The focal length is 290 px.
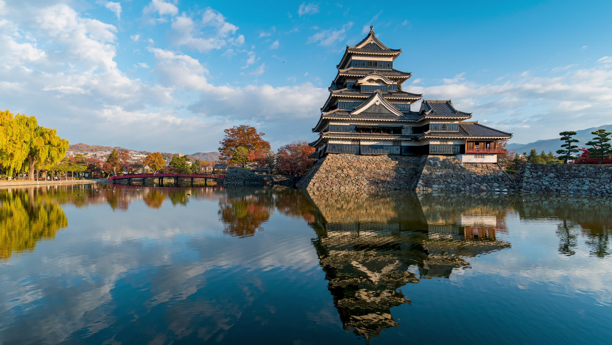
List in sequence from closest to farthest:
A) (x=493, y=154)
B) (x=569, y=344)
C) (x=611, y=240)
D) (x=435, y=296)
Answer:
(x=569, y=344) < (x=435, y=296) < (x=611, y=240) < (x=493, y=154)

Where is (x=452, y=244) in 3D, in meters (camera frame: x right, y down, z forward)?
(4.64, 2.29, 9.05)

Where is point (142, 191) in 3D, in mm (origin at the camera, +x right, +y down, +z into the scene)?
(-19880, 2258, 34781)

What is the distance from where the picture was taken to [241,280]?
6.32 meters

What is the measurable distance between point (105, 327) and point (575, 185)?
36.7 meters

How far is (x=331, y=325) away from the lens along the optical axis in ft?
15.0

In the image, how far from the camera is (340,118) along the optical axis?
33500mm

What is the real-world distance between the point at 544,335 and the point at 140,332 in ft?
20.0

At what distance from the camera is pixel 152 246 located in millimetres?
9062

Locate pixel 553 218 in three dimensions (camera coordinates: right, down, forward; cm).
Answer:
(1190, 221, 1374)

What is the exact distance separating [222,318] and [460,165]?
33261 mm

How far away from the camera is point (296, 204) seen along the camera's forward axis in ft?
66.5

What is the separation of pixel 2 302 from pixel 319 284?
5896mm

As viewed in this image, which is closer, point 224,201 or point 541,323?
point 541,323

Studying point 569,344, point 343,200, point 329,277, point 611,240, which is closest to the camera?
point 569,344

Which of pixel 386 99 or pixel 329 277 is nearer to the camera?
pixel 329 277

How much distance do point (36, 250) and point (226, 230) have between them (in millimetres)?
5632

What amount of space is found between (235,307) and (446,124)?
33641 mm

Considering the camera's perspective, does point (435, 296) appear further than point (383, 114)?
No

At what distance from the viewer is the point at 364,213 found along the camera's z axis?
1537cm

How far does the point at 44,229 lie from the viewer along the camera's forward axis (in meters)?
11.3

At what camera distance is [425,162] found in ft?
107

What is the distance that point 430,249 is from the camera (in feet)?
28.1
